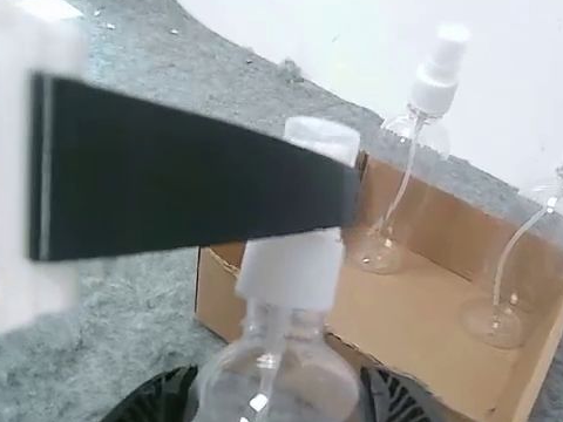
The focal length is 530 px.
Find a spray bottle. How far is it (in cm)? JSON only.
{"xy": [411, 141], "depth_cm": 29.4}
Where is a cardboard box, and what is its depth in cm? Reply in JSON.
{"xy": [393, 320], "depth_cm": 32.1}
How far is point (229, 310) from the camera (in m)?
0.26
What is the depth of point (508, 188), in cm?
46.2
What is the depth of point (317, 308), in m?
0.12
